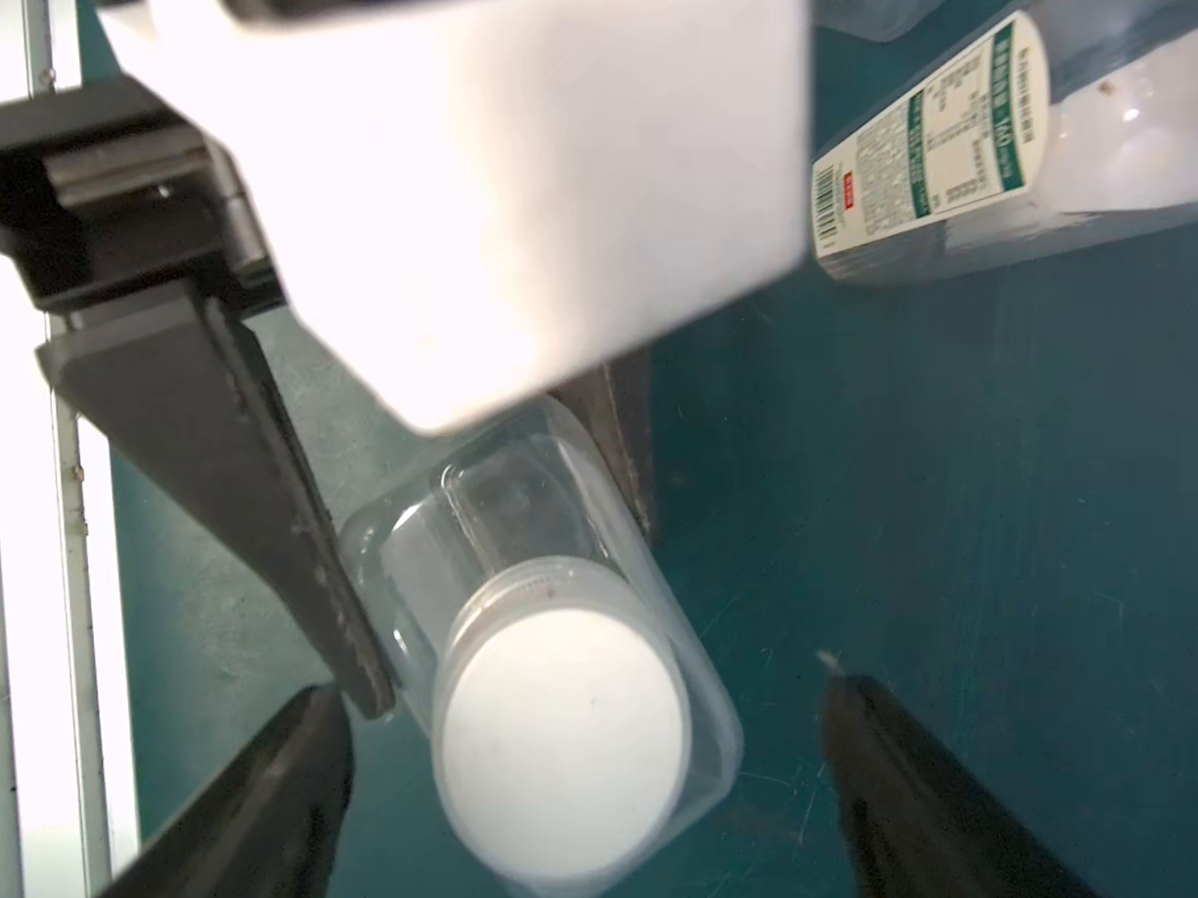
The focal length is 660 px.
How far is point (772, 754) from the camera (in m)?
0.271
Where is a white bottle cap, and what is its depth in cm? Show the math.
Location: (564, 712)
Endpoints: (435, 726), (689, 726)
Size in pixels = 689 − 435 = 254 px
Actual size ≈ 3.7 cm
Depth = focal length × actual size ÷ size in pixels = 660 × 3.7 ÷ 254 = 9.6 cm
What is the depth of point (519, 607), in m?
0.097
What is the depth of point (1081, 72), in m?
0.154
